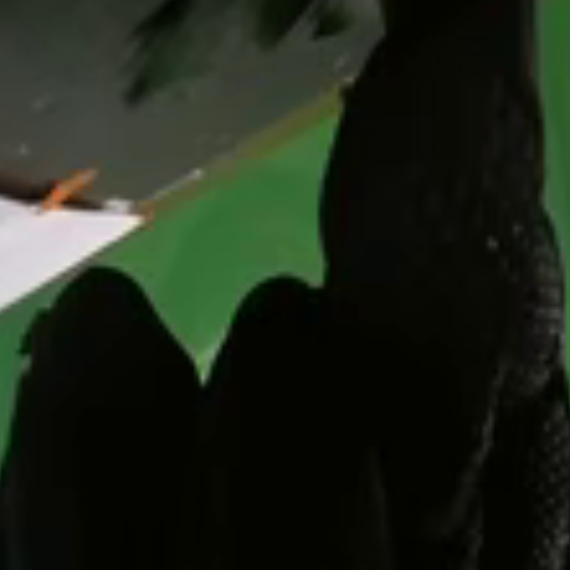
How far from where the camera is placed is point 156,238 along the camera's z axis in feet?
3.99

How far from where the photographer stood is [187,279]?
122.8 cm

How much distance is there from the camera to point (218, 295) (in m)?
1.24

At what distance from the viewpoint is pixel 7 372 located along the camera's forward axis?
131.1cm

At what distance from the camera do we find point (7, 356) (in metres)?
1.31
